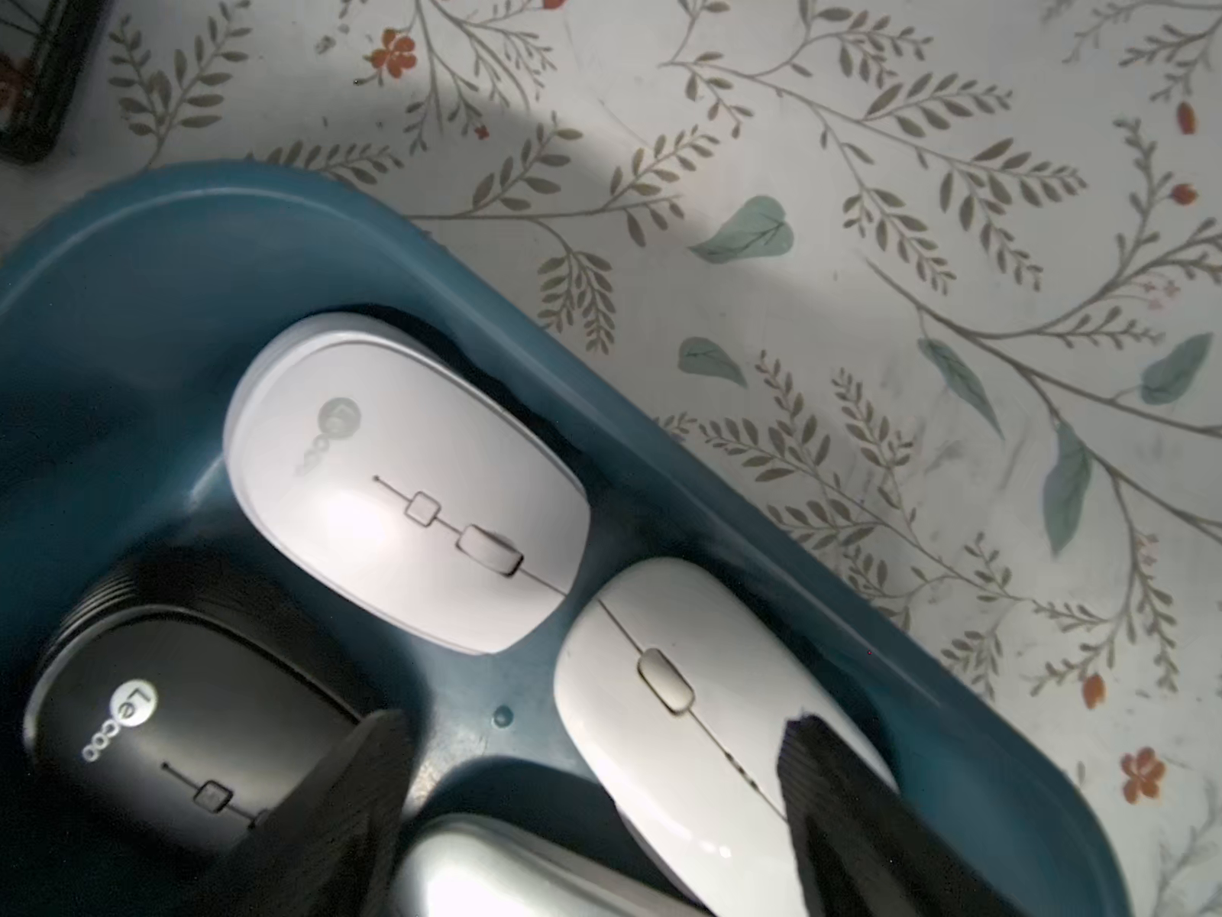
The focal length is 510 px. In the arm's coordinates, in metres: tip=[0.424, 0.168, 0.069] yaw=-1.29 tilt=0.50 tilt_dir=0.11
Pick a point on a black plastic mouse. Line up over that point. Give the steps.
Black plastic mouse: pixel (196, 695)
Going straight down, the gripper lands at: (590, 668)
Error right in the image ≈ -0.089 m
Error up in the image ≈ 0.000 m
Image right, in the arm's axes = (cos(yaw), sin(yaw)) = (cos(-1.29), sin(-1.29)) = (0.277, -0.961)
Image up, in the arm's axes = (-sin(yaw), cos(yaw)) = (0.961, 0.277)
Move = error right · image right + error up · image up = -0.089 · (0.277, -0.961) + 0.000 · (0.961, 0.277) = (-0.025, 0.086) m
New position = tip + move = (0.424, 0.168) + (-0.025, 0.086) = (0.399, 0.254) m
Length of the move = √((-0.025)² + 0.086²) = 0.090 m
Lined up to begin with (within 0.02 m)? 0.090 ≥ 0.02, so no
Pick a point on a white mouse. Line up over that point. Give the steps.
White mouse: pixel (389, 475)
Going straight down, the gripper lands at: (590, 668)
Error right in the image ≈ -0.046 m
Error up in the image ≈ 0.046 m
Image right, in the arm's axes = (cos(yaw), sin(yaw)) = (cos(-1.29), sin(-1.29)) = (0.277, -0.961)
Image up, in the arm's axes = (-sin(yaw), cos(yaw)) = (0.961, 0.277)
Move = error right · image right + error up · image up = -0.046 · (0.277, -0.961) + 0.046 · (0.961, 0.277) = (0.031, 0.057) m
New position = tip + move = (0.424, 0.168) + (0.031, 0.057) = (0.455, 0.225) m
Length of the move = √(0.031² + 0.057²) = 0.065 m
Lined up to begin with (within 0.02 m)? 0.065 ≥ 0.02, so no
